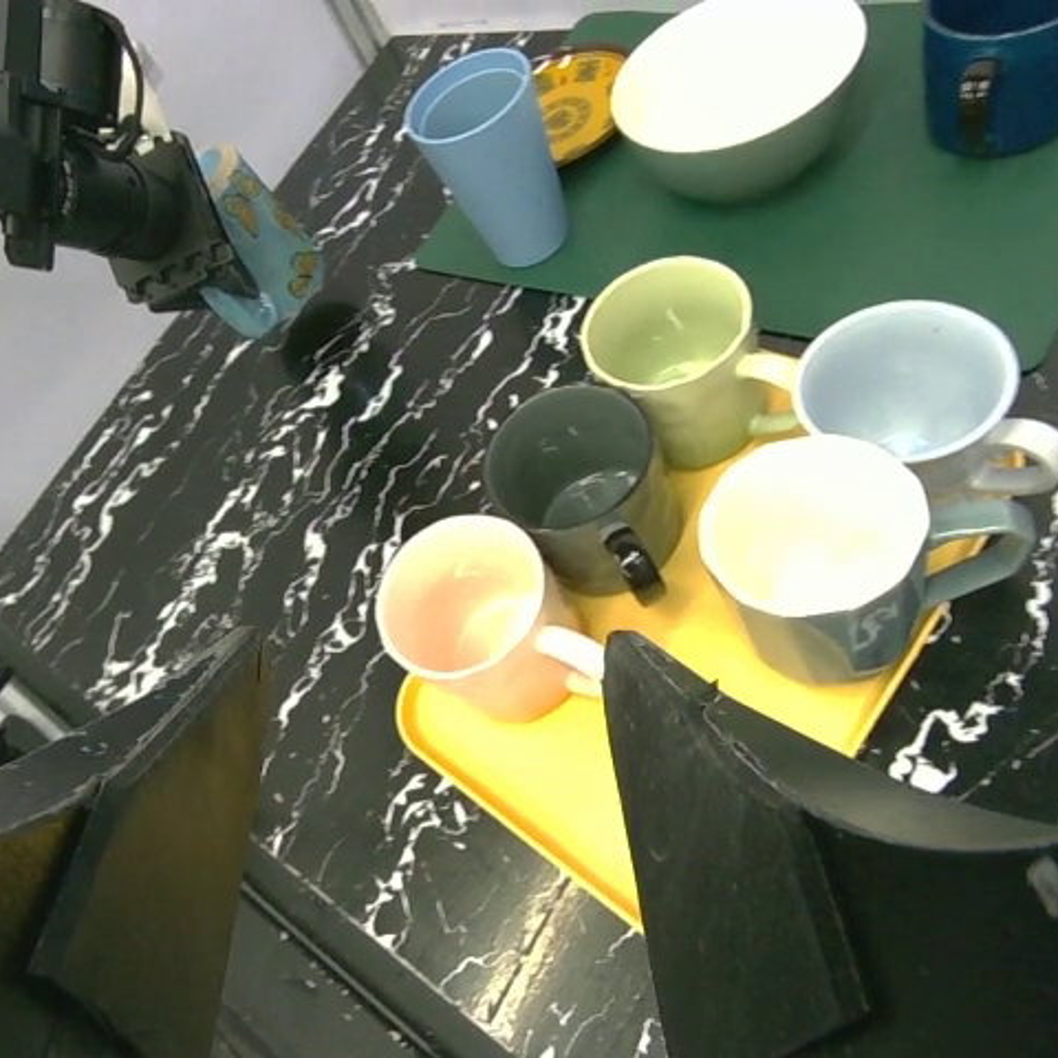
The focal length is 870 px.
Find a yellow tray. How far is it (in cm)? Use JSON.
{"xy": [541, 776], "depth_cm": 45.2}
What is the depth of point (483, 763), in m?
0.469
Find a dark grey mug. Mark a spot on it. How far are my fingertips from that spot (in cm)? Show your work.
Where the fingertips would meet: pixel (434, 651), depth: about 14.9 cm
Dark grey mug: pixel (576, 472), depth: about 49.7 cm
Forward = object depth - fingertip depth = 49.7 - 14.9 = 34.8 cm
Right of the fingertips: about 7.7 cm
Down from the fingertips: about -5.7 cm
Total distance = sqrt(forward^2 + right^2 + down^2) = sqrt(34.8^2 + 7.7^2 + (-5.7)^2) = 36.1 cm
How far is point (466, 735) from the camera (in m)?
0.481
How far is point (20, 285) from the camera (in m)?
0.736
